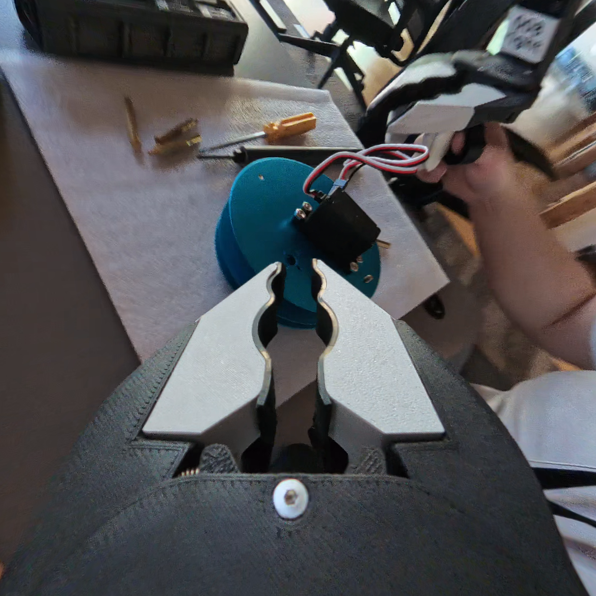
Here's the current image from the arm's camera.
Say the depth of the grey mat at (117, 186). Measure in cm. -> approx. 19.4 centimetres
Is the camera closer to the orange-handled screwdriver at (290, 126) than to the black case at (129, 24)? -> no
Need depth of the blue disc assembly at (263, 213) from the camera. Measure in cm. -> approx. 18.4 centimetres
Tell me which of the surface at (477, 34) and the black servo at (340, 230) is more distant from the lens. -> the surface at (477, 34)
